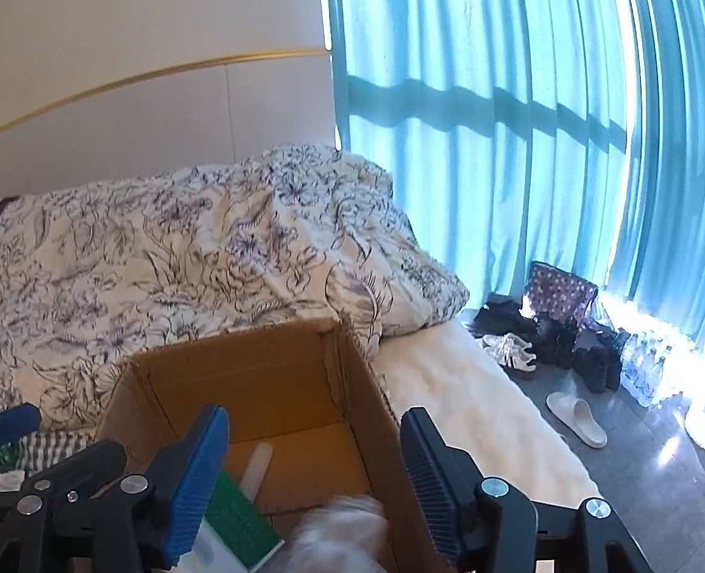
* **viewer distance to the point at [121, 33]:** 0.839 m
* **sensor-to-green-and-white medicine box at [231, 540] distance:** 0.185 m
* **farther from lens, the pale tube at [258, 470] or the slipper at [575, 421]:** the slipper
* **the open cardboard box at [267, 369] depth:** 0.364 m
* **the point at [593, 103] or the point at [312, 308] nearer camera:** the point at [312, 308]
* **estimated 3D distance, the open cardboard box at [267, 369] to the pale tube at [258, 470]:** 0.112 m
